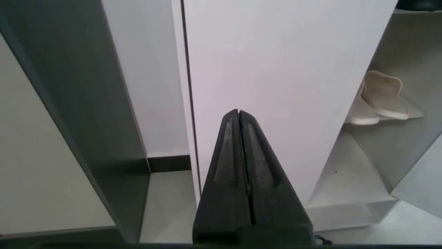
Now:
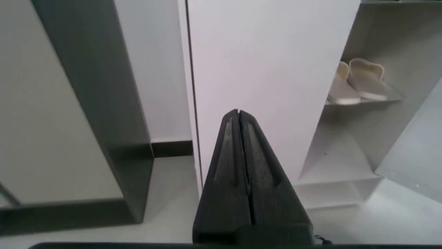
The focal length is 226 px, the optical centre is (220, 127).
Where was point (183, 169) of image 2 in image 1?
[182, 184]
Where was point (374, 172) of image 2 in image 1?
[390, 194]
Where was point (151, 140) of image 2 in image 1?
[147, 155]
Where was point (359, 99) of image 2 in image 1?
[377, 118]
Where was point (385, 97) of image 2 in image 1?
[406, 115]
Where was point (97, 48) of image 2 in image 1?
[84, 63]
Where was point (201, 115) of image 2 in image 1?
[202, 140]
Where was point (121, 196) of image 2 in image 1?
[113, 222]
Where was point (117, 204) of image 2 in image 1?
[109, 230]
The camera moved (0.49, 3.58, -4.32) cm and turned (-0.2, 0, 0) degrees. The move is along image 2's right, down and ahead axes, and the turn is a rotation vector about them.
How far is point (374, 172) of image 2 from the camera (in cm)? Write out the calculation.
Same point in image 1: (390, 194)
Lens distortion: small
Without the rotation = (390, 194) rotated by (0.2, 0, 0) degrees = (390, 193)
Disparity in y = 193 − 172 = 21 px
Pixels from centre = 193 − 127 = 66 px
Depth = (focal length × move down − pixels from centre × move ahead) ÷ disparity = (226 × 3.58 − 66 × (-4.32)) ÷ 21 = (809.08 − (-285.12)) ÷ 21 = 1094.2 ÷ 21 = 52.1 cm
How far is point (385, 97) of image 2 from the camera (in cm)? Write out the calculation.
Same point in image 1: (406, 115)
Lens distortion: small
Without the rotation = (406, 115) rotated by (0.2, 0, 0) degrees = (406, 114)
Disparity in x = 406 − 385 = 21 px
Pixels from centre = 406 − 220 = 186 px
Depth = (focal length × move right − pixels from centre × move ahead) ÷ disparity = (226 × 0.49 − 186 × (-4.32)) ÷ 21 = (110.74 − (-803.52)) ÷ 21 = 914.26 ÷ 21 = 43.5 cm
